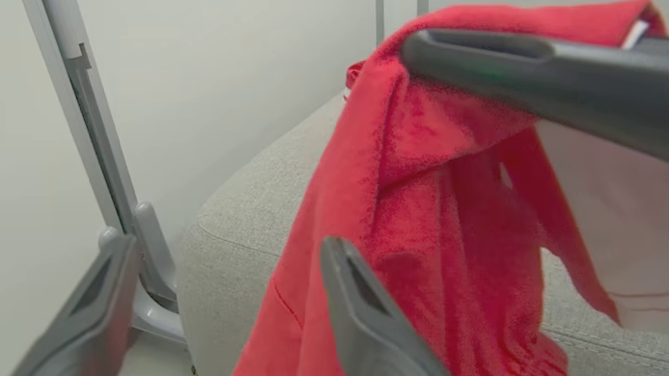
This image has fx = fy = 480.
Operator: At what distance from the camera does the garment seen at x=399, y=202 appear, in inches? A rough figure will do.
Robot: Maybe 5 in.
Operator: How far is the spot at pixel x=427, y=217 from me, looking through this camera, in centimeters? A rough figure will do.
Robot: The spot at pixel x=427, y=217 sits about 12 cm away.
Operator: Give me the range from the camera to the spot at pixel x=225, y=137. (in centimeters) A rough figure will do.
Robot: The depth is 92 cm.
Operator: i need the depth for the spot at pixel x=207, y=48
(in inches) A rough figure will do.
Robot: 33 in or so.
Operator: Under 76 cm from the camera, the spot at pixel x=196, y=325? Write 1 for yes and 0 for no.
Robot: 1
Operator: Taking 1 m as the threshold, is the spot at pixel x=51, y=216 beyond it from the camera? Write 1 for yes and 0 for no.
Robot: 0
